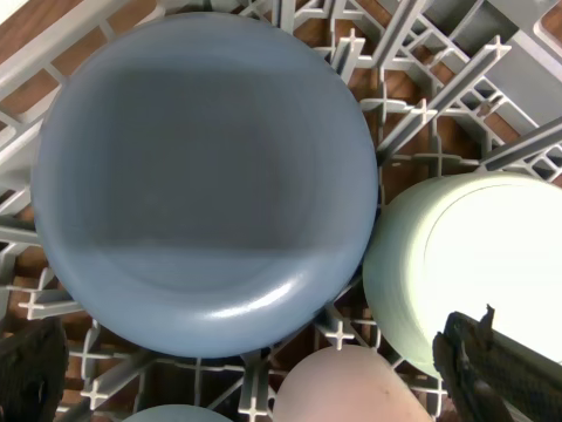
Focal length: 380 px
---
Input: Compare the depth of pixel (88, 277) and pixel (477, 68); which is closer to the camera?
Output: Pixel (88, 277).
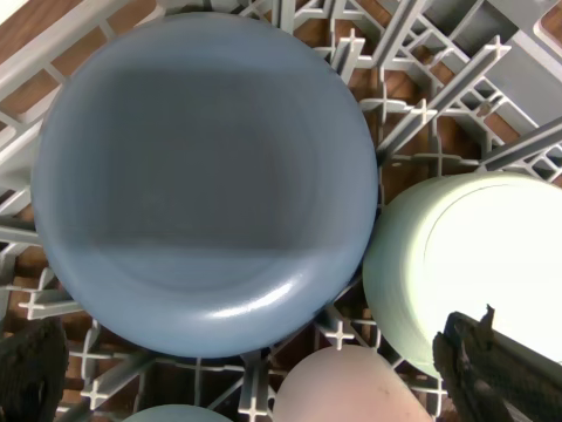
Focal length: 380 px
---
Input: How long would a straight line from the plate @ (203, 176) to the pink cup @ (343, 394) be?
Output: ~12.1 centimeters.
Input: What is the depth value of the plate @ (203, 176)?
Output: ~17.7 centimeters.
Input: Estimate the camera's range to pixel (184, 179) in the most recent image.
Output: ~17.7 centimeters.
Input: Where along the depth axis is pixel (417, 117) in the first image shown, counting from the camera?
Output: ~19.9 centimeters.
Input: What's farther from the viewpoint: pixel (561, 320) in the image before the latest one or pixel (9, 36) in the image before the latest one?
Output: Pixel (9, 36) in the image before the latest one.
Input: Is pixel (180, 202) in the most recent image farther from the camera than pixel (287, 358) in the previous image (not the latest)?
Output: No.
